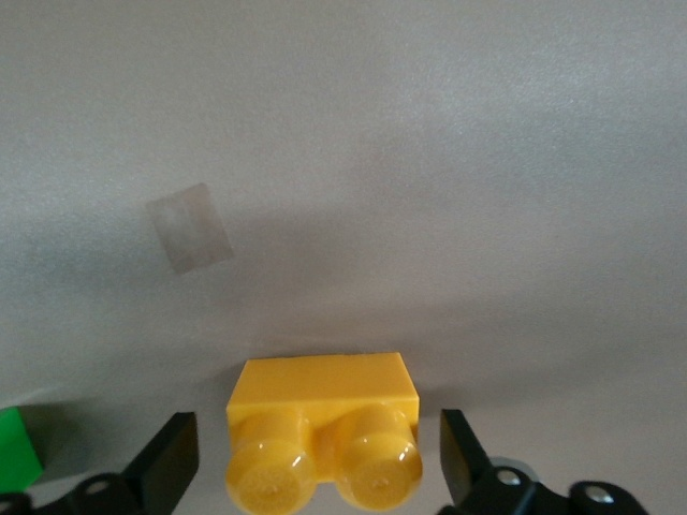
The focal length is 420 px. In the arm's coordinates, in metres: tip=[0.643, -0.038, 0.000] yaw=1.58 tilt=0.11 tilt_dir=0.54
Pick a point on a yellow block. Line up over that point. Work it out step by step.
Yellow block: at (313, 418)
Where the gripper would land: (320, 419)
Error right in the picture ≈ -0.002 m
Error up in the picture ≈ 0.014 m
Picture right, in the arm's axes = (cos(yaw), sin(yaw)) = (cos(1.58), sin(1.58)) = (-0.009, 1.000)
Picture up, in the arm's axes = (-sin(yaw), cos(yaw)) = (-1.000, -0.009)
Move = error right × picture right + error up × picture up = -0.002 × (-0.009, 1.000) + 0.014 × (-1.000, -0.009) = (-0.014, -0.002) m
Target = tip + move = (0.643, -0.038) + (-0.014, -0.002) = (0.629, -0.040) m
Distance to move = √((-0.014)² + (-0.002)²) = 0.014 m
Lined up before the move (within 0.02 m)? 0.014 < 0.02, so yes
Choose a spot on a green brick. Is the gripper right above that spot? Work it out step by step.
Green brick: at (19, 466)
Where the gripper would land: (320, 419)
Error right in the picture ≈ -0.117 m
Error up in the picture ≈ -0.014 m
Picture right, in the arm's axes = (cos(yaw), sin(yaw)) = (cos(1.58), sin(1.58)) = (-0.009, 1.000)
Picture up, in the arm's axes = (-sin(yaw), cos(yaw)) = (-1.000, -0.009)
Move = error right × picture right + error up × picture up = -0.117 × (-0.009, 1.000) + (-0.014) × (-1.000, -0.009) = (0.015, -0.117) m
Target = tip + move = (0.643, -0.038) + (0.015, -0.117) = (0.658, -0.155) m
Distance to move = √(0.015² + (-0.117)²) = 0.118 m
Lined up (within 0.02 m)? 0.118 ≥ 0.02, so no
